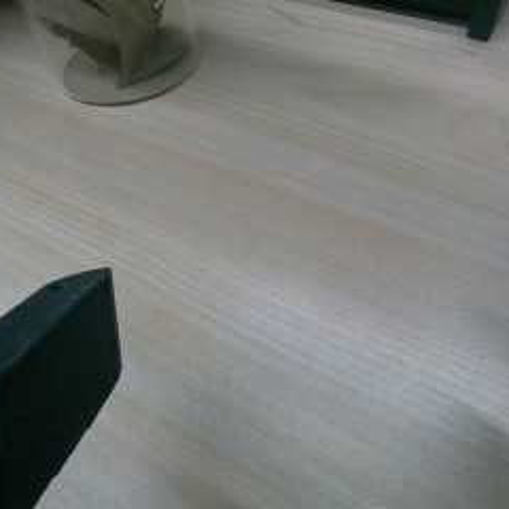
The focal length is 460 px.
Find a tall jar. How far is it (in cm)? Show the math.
Pixel: (119, 45)
Edge pixels: (43, 51), (198, 51)
Span in pixels = 198 − 43 = 155 px
Physical span ≈ 6.3 cm
Distance = focal length × physical span ÷ span in pixels = 460 × 6.3 ÷ 155 = 18.7 cm
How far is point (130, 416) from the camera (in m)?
0.113
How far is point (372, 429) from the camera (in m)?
0.109
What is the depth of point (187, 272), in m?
0.139
